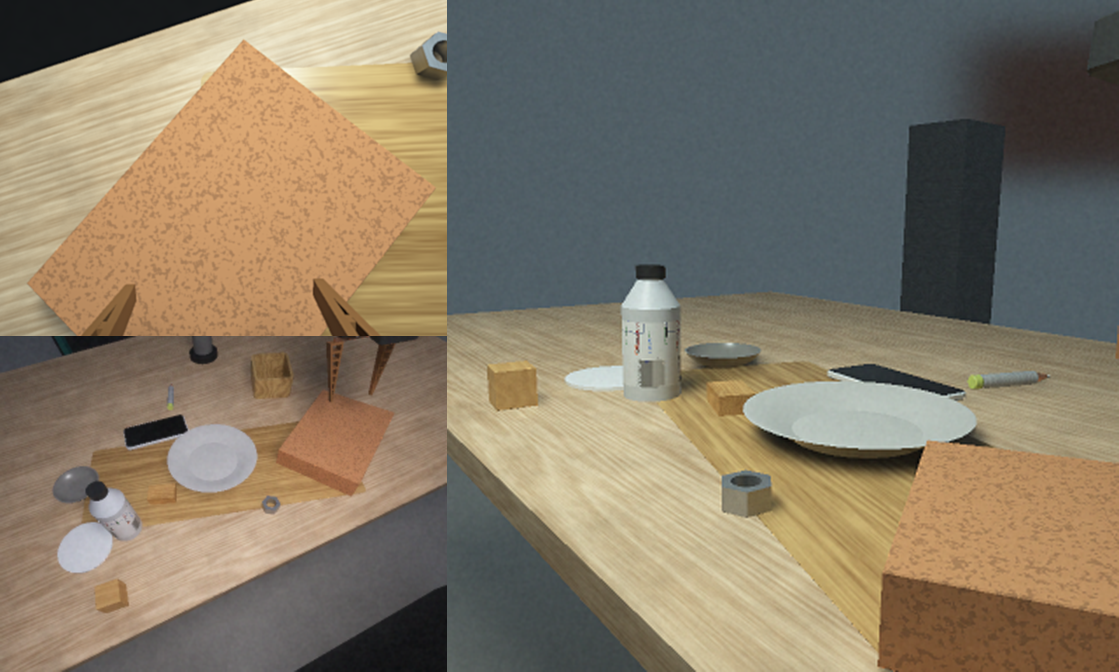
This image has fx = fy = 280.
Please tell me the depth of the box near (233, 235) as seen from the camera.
197 mm.
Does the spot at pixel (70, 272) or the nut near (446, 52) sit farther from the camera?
The nut near (446, 52).
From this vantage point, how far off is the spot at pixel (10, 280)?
241 mm.
